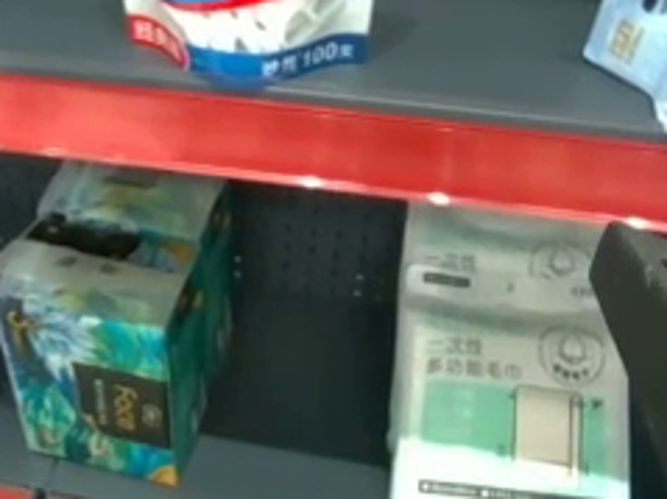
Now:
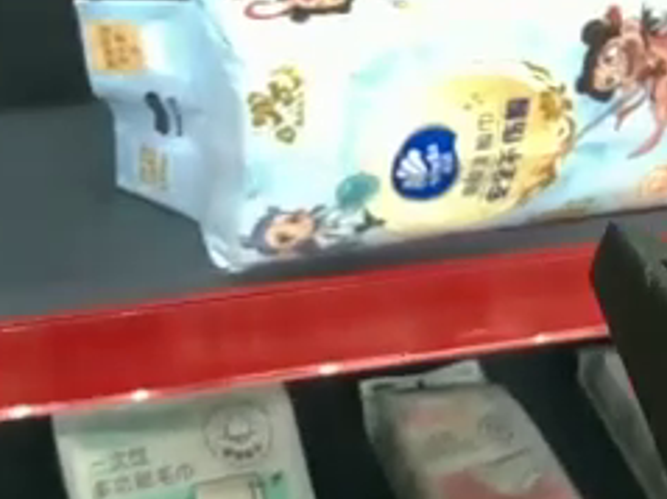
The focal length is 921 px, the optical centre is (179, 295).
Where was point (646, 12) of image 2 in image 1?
out of view
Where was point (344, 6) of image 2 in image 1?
out of view
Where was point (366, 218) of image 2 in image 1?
out of view
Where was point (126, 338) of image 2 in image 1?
[574, 164]
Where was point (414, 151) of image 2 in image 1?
out of view
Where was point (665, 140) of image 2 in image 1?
out of view
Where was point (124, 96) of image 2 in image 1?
out of view
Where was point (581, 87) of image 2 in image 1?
out of view
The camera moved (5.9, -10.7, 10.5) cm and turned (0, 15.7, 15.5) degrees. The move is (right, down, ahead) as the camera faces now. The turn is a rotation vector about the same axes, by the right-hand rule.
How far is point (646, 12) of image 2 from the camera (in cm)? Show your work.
Same point in image 1: out of view, so can't triangulate
Depth ≈ 30.5 cm
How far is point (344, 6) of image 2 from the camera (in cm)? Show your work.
Same point in image 1: out of view, so can't triangulate
Depth ≈ 29.4 cm
